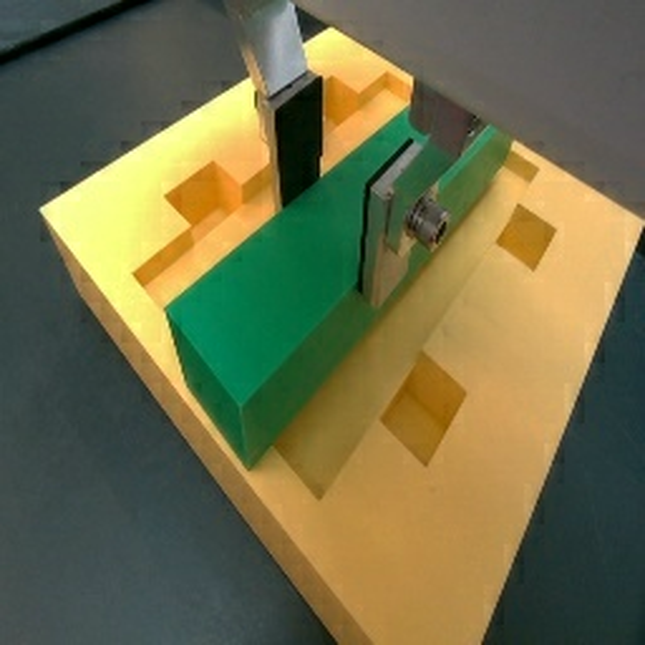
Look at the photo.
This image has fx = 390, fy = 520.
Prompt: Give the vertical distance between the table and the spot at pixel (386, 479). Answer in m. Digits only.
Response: 0.054

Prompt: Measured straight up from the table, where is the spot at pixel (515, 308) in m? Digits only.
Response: 0.054

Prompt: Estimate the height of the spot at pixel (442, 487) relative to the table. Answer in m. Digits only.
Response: 0.054

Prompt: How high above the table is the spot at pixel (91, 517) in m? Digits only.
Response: 0.000

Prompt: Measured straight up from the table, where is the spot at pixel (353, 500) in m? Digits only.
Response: 0.054

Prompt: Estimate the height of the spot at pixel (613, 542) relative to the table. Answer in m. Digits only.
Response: 0.000

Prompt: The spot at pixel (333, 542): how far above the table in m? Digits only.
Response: 0.054

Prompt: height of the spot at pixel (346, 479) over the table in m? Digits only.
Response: 0.053

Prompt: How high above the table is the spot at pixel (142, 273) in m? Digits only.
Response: 0.049

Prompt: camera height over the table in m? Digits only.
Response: 0.190

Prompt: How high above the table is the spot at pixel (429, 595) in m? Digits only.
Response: 0.054

